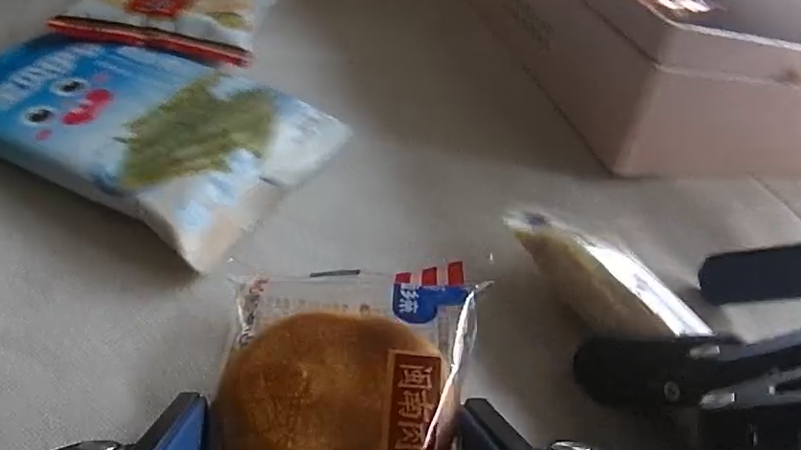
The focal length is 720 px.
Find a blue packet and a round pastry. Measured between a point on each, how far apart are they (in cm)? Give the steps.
Blue packet: at (184, 146), depth ≈ 23.0 cm
Round pastry: at (302, 400), depth ≈ 14.1 cm
Gap across the image ≈ 7.6 cm
Depth gap = 23.0 − 14.1 = 8.9 cm
Distance = √(gap across the image² + depth gap²) = √(7.6² + 8.9²) = 11.7 cm
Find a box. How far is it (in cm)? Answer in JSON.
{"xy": [795, 90], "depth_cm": 26.2}
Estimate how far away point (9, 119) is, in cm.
23.4
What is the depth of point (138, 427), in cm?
16.5
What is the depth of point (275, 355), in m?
0.147
